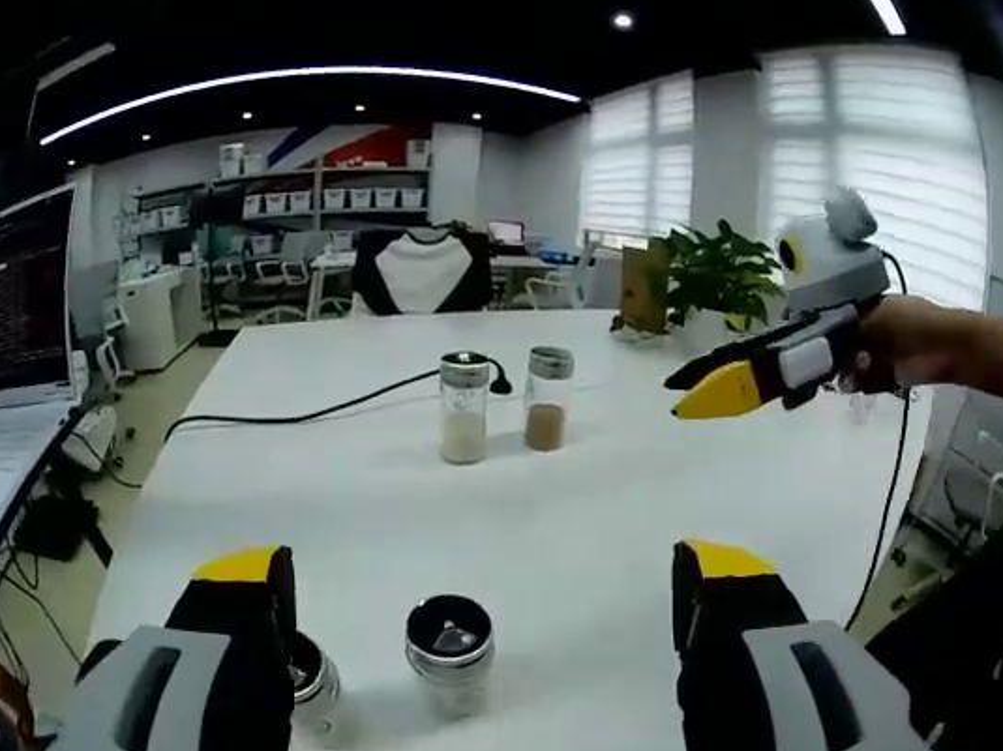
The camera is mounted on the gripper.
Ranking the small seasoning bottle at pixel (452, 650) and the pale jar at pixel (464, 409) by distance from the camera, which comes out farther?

the pale jar

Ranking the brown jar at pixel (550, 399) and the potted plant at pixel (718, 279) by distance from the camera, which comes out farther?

the potted plant

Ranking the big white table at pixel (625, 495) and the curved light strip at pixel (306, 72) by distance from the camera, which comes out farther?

the curved light strip

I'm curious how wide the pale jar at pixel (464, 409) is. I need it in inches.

2.0in

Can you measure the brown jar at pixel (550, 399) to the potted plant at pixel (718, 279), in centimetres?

68.8cm

